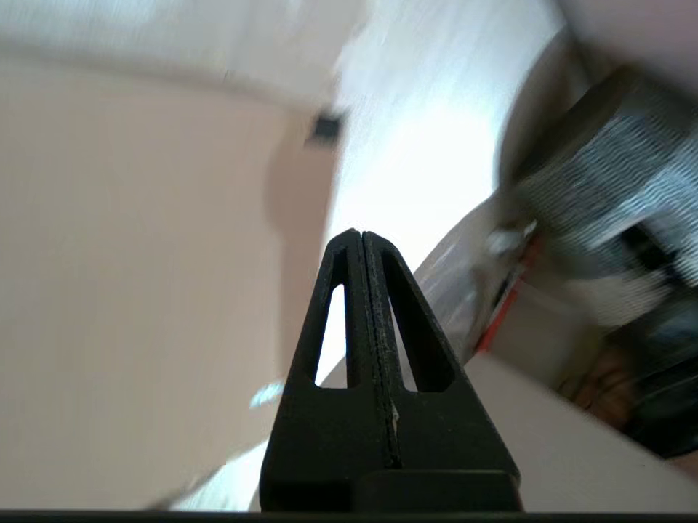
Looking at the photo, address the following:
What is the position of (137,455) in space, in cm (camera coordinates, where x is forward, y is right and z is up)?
(35.8, -16.6, -15.2)

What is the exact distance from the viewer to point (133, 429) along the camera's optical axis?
1.139ft

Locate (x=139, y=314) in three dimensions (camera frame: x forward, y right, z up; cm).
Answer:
(32.4, -14.8, -3.7)

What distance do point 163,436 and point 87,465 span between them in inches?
2.56

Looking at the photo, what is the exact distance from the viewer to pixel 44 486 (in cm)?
29.6

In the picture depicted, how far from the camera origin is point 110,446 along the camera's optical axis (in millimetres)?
333

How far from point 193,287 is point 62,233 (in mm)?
110

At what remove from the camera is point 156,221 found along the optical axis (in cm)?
31.8

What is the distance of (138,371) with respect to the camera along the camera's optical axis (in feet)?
1.104

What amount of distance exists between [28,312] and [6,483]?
0.110 metres

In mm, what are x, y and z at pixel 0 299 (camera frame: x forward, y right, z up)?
(246, -190, -21)

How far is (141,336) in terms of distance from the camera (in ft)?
1.085

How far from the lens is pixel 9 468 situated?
27.3 centimetres

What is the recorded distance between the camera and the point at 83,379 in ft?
0.985

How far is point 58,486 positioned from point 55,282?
146 mm

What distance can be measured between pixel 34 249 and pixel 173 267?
0.096 m

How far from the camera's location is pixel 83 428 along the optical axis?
31.0 cm
